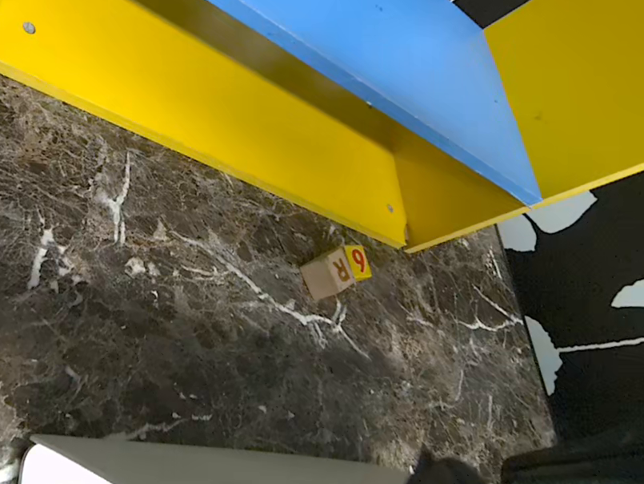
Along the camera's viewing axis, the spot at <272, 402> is 417 millimeters out.
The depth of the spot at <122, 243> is 350 millimeters.
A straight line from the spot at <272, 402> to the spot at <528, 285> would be 619 millimeters long.
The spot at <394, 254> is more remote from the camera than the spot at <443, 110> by 161 millimeters.
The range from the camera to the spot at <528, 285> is 938 millimeters.
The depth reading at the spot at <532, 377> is 784 millimeters.
